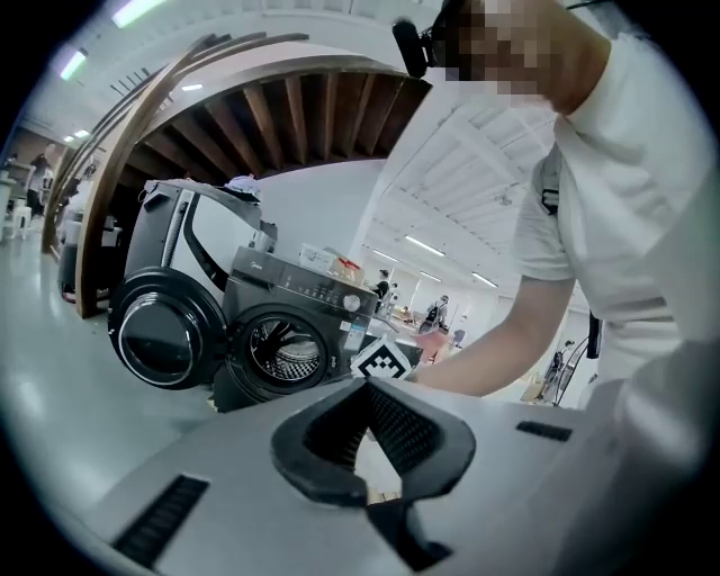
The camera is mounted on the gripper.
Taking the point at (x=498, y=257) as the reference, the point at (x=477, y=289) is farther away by 7ft.
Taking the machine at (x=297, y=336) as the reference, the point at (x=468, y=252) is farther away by 8ft.
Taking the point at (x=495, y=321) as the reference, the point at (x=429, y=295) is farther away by 5ft.
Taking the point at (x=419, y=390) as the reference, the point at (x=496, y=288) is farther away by 14ft.
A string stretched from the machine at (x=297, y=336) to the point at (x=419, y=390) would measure 4ft.
